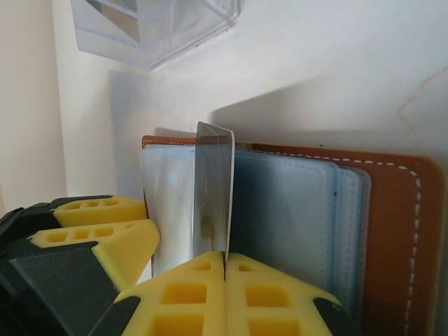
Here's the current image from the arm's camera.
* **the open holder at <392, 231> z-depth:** 6.5 centimetres.
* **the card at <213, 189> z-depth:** 10.5 centimetres.
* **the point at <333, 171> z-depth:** 7.2 centimetres.
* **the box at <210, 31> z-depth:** 12.4 centimetres.
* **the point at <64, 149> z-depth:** 61.6 centimetres.
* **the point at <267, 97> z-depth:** 9.9 centimetres.
